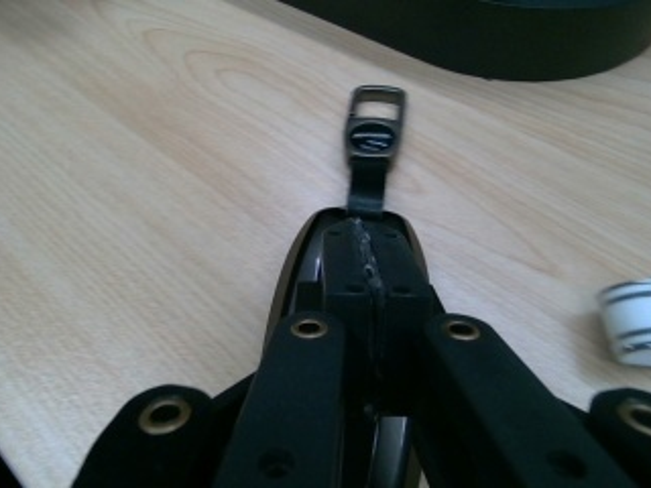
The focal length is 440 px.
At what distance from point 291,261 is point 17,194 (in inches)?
4.26

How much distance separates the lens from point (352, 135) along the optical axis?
0.159 meters

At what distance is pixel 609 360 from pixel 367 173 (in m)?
0.088

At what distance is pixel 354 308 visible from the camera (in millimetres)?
78

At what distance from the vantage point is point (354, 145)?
0.155 meters

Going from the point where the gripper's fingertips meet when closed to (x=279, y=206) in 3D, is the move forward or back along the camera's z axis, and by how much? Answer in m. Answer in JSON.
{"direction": "forward", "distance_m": 0.036}

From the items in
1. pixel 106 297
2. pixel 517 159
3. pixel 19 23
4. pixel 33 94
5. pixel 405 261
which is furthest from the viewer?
pixel 19 23

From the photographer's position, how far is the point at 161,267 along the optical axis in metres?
0.137

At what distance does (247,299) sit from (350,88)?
10.1cm

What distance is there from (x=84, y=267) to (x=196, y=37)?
0.409 feet

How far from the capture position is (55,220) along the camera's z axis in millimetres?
148

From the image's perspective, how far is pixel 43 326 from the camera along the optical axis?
0.416 ft

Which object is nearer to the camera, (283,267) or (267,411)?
(267,411)

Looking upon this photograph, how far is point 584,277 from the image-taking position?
0.427ft

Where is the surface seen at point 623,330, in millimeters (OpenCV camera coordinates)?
(72, 21, 107)

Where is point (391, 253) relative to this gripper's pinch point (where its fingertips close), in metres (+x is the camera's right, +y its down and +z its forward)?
(0.005, -0.005, -0.021)

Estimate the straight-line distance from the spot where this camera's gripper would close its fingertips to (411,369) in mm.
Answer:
39

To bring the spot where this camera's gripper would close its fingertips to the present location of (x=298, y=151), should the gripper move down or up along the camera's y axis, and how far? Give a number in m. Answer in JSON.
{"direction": "up", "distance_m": 0.041}

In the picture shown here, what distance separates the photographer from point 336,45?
0.198 meters

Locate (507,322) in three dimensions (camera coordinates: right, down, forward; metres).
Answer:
(0.051, 0.022, 0.123)

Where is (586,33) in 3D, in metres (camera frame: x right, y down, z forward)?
(0.096, -0.077, 0.161)

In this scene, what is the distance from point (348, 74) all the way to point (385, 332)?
140 mm

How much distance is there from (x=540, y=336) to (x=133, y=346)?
0.368ft

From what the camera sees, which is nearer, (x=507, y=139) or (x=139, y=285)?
(x=139, y=285)

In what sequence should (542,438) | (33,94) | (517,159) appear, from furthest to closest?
(33,94)
(517,159)
(542,438)

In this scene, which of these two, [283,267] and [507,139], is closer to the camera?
[283,267]

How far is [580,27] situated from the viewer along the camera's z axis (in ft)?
0.520
